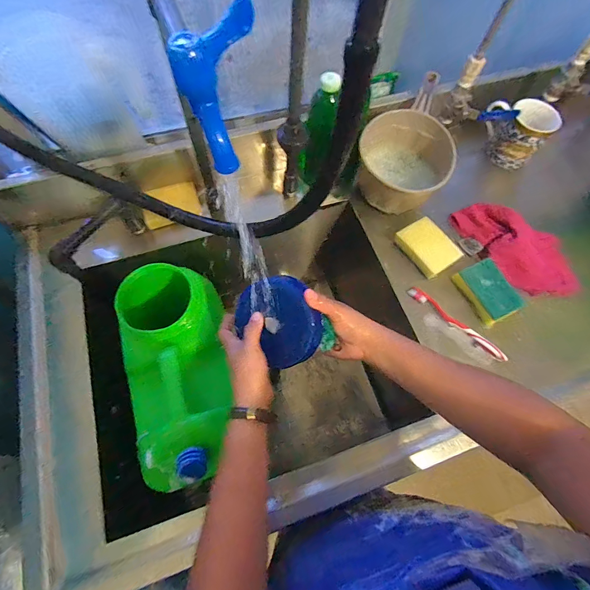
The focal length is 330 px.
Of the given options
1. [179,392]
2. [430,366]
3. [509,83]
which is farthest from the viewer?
[509,83]

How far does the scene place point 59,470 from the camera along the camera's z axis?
18.32 inches

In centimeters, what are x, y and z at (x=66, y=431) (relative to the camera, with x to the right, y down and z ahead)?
(-33.9, 20.3, 49.0)

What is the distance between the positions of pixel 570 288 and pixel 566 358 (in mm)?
126

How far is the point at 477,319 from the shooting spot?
568 millimetres

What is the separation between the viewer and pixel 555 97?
2.145ft

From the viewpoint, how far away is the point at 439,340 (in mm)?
563

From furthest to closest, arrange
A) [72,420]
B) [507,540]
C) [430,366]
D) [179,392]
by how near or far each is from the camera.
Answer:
[72,420] > [179,392] > [430,366] > [507,540]

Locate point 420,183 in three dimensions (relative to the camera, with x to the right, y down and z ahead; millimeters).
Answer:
(245, -218, 644)

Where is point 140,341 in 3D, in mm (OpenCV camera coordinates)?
(-225, 67, 481)

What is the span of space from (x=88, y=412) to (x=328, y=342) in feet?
1.246

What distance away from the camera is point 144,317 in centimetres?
52.9

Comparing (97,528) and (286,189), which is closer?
(97,528)

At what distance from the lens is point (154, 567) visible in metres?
0.590

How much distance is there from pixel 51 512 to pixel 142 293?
0.316 meters

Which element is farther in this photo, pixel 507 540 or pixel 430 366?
pixel 430 366

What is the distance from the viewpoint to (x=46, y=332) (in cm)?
53.8

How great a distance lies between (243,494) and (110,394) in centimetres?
32.9

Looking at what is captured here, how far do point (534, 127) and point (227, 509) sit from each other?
2.639 ft

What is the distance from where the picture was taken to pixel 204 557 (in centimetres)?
31.9

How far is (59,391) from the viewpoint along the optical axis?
0.508 m

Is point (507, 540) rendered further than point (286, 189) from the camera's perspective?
No

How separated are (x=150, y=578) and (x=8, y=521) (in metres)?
0.251
